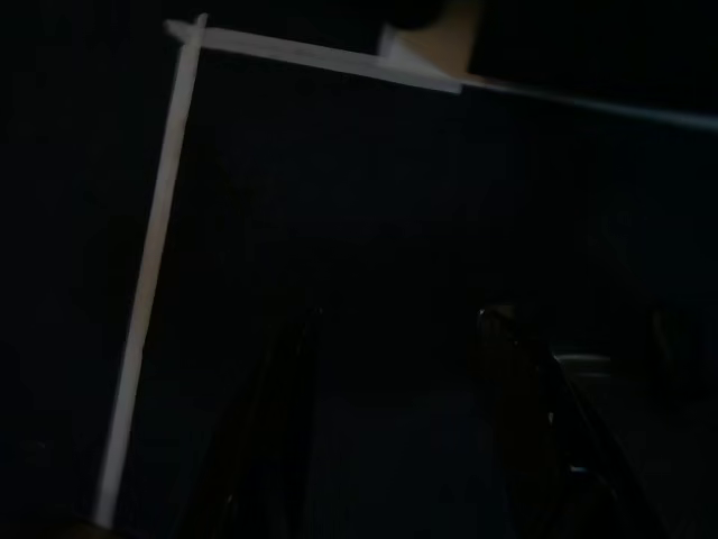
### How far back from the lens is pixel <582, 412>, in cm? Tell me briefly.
7.1 centimetres.

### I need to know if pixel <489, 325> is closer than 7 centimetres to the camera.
No.

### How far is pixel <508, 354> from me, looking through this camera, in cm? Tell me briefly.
About 9.0 centimetres.

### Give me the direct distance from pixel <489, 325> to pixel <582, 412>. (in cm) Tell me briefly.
Close to 3.1 centimetres.

